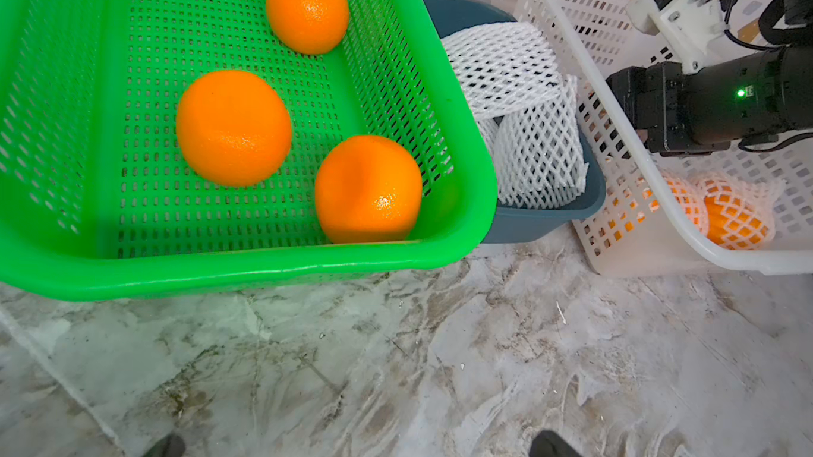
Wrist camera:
Would getting the dark blue bin near (458, 12) to the orange near (367, 186) involve moving it closer to the camera or farther from the camera?
closer

I need the dark blue bin near (458, 12) lined up with the gripper without moving the gripper. Should I move it left or right, as it appears in the image?
left

Should the gripper go up or down in the frame to retreat from the dark blue bin near (458, 12)?
down

